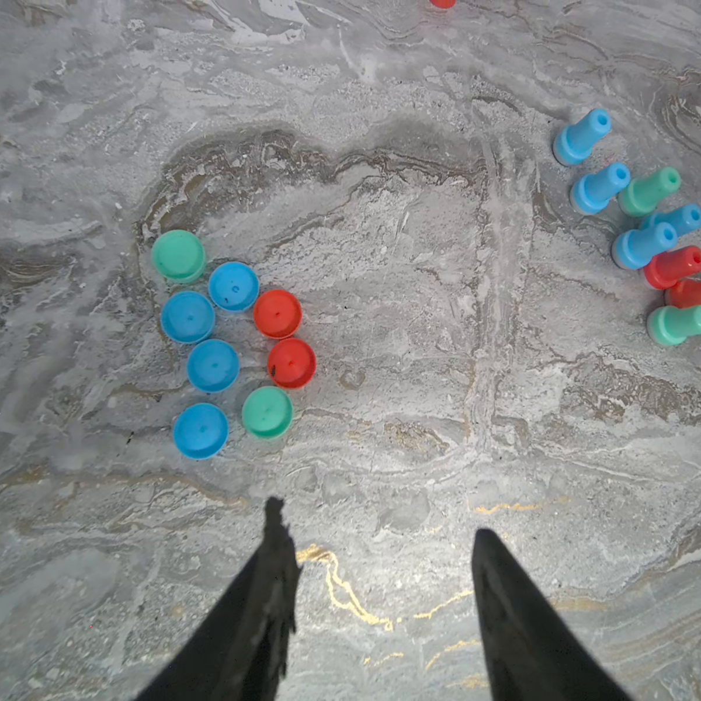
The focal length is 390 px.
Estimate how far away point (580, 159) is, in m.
0.279
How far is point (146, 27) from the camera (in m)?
0.235
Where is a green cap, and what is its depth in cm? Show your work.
Location: (179, 252)
Edge pixels: (162, 235), (197, 278)
Span in pixels = sqrt((197 - 162)**2 + (278 - 235)**2) = 55 px
Actual span ~ 2.8 cm
Distance = focal length * actual span / span in pixels = 390 * 2.8 / 55 = 19.9 cm
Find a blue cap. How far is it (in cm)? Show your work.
Location: (202, 424)
Edge pixels: (182, 412), (219, 450)
Span in pixels = sqrt((219 - 182)**2 + (450 - 412)**2) = 53 px
Actual span ~ 2.6 cm
Distance = focal length * actual span / span in pixels = 390 * 2.6 / 53 = 19.1 cm
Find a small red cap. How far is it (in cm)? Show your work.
Location: (277, 312)
Edge pixels: (253, 314), (302, 314)
Span in pixels = 302 - 253 = 49 px
Actual span ~ 2.6 cm
Distance = focal length * actual span / span in pixels = 390 * 2.6 / 49 = 20.7 cm
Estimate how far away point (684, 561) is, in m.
0.261
